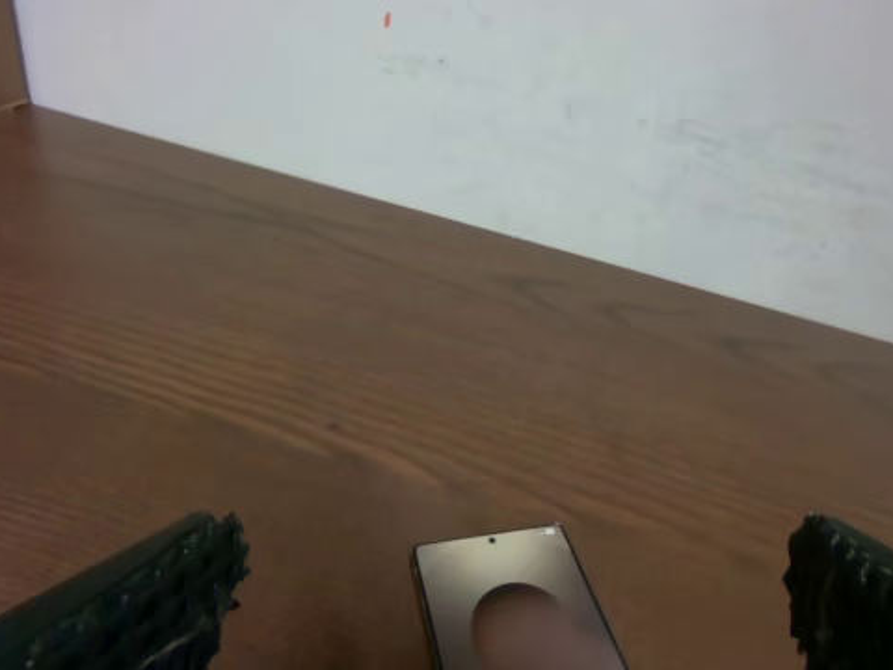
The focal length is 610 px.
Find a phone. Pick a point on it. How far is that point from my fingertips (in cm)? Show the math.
Where the fingertips would meet: pixel (510, 549), depth: about 9.5 cm
Phone: pixel (508, 605), depth: about 26.2 cm
Forward = object depth - fingertip depth = 26.2 - 9.5 = 16.7 cm
Right of the fingertips: about -0.2 cm
Down from the fingertips: about 8.4 cm
Straight-line distance = sqrt(forward^2 + right^2 + down^2) = sqrt(16.7^2 + (-0.2)^2 + 8.4^2) = 18.7 cm
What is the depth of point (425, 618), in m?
0.25
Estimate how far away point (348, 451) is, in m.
0.33
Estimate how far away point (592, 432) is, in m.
0.39
